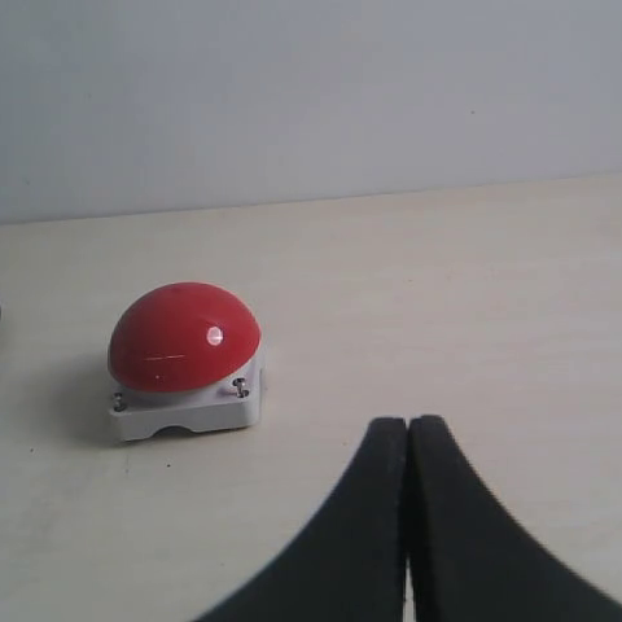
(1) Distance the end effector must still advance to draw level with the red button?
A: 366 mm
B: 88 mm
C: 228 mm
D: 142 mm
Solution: C
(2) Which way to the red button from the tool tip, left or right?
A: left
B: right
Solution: A
